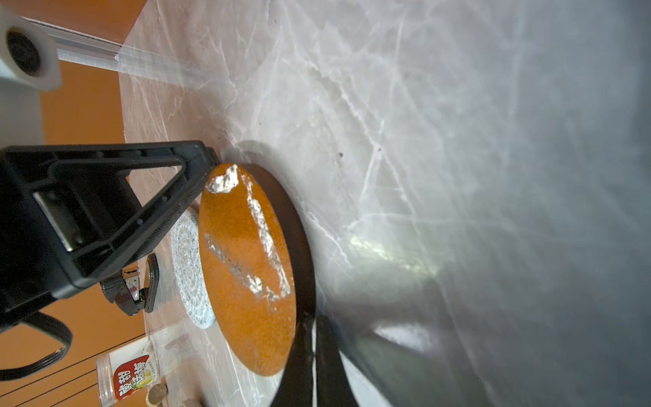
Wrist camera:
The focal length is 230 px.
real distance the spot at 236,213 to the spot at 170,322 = 301 millimeters
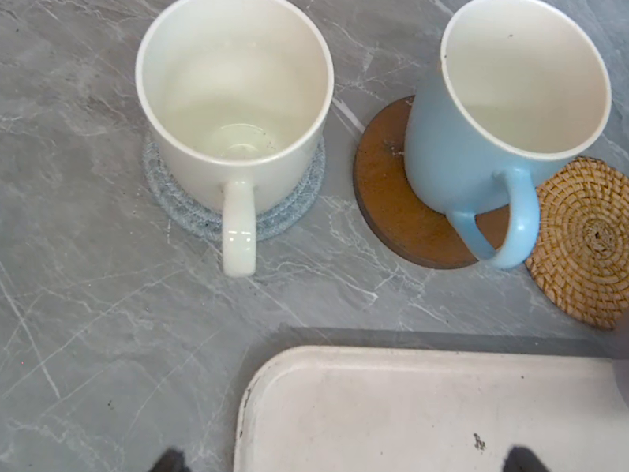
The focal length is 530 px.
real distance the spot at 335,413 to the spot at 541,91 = 194 millimeters
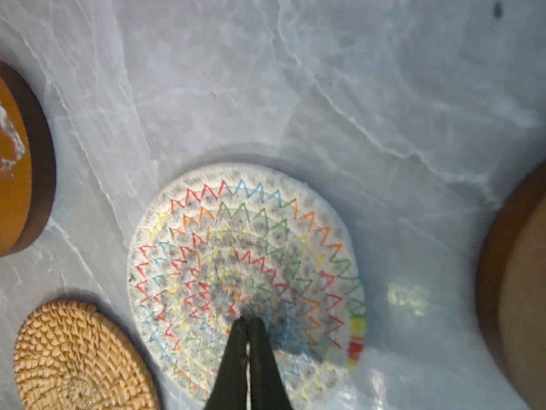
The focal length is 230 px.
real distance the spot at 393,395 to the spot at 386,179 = 79 millimeters
